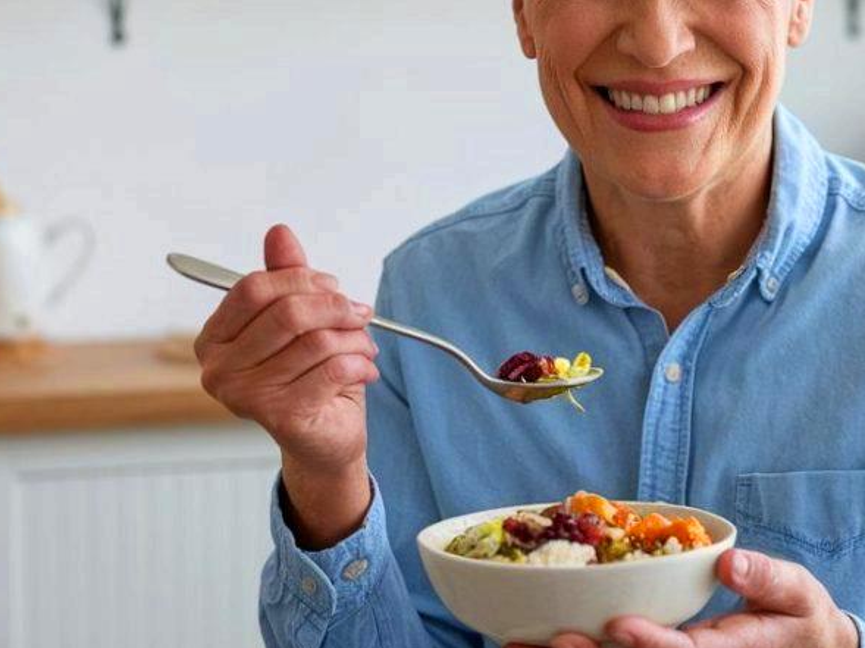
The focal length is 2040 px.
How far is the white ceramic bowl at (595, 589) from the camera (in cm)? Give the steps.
Endpoints: (419, 554), (735, 540)
Physical span ≈ 18.4 cm
Apparent span = √((735 - 419)² + (554 - 540)²) = 316 px
Distance from the camera = focal length · physical span / apparent span = 2040 · 18.4 / 316 = 118.8 cm
